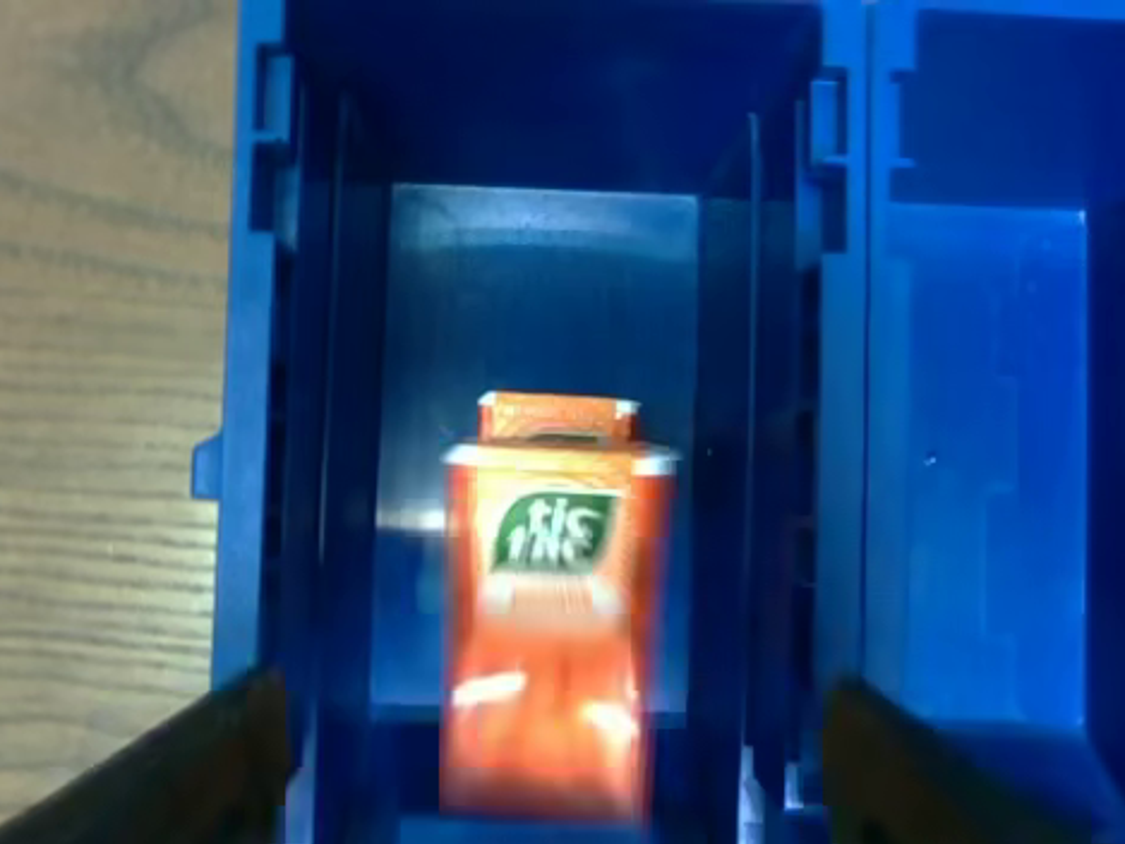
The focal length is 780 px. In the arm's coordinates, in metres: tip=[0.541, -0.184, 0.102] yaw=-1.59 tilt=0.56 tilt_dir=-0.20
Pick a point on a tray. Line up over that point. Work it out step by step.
Tray: pixel (840, 360)
Spot straight below the gripper: (524, 636)
Error right in the image ≈ 0.048 m
Error up in the image ≈ 0.051 m
Image right, in the arm's axes = (cos(yaw), sin(yaw)) = (cos(-1.59), sin(-1.59)) = (-0.019, -1.000)
Image up, in the arm's axes = (-sin(yaw), cos(yaw)) = (1.000, -0.019)
Move = error right × image right + error up × image up = 0.048 × (-0.019, -1.000) + 0.051 × (1.000, -0.019) = (0.050, -0.049) m
New position = tip + move = (0.541, -0.184) + (0.050, -0.049) = (0.591, -0.233) m
Length of the move = √(0.050² + (-0.049)²) = 0.070 m
Lined up already (within 0.02 m)? 0.070 ≥ 0.02, so no
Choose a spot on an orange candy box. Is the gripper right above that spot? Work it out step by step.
Orange candy box: pixel (552, 610)
Spot straight below the gripper: (524, 636)
Error right in the image ≈ 0.005 m
Error up in the image ≈ 0.006 m
Image right, in the arm's axes = (cos(yaw), sin(yaw)) = (cos(-1.59), sin(-1.59)) = (-0.019, -1.000)
Image up, in the arm's axes = (-sin(yaw), cos(yaw)) = (1.000, -0.019)
Move = error right × image right + error up × image up = 0.005 × (-0.019, -1.000) + 0.006 × (1.000, -0.019) = (0.006, -0.005) m
New position = tip + move = (0.541, -0.184) + (0.006, -0.005) = (0.547, -0.189) m
Length of the move = √(0.006² + (-0.005)²) = 0.008 m
Lined up (within 0.02 m)? 0.008 < 0.02, so yes
